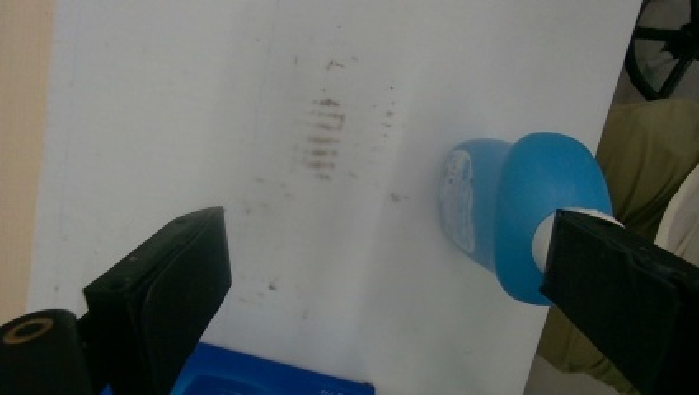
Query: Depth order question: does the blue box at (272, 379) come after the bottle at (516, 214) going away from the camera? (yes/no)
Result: yes
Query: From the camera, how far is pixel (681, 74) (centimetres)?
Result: 79.5
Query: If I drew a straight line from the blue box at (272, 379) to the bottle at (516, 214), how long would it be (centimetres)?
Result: 27.3
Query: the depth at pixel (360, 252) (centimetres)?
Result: 33.4
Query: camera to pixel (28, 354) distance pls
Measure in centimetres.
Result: 5.4
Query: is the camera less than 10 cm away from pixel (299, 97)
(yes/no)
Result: no
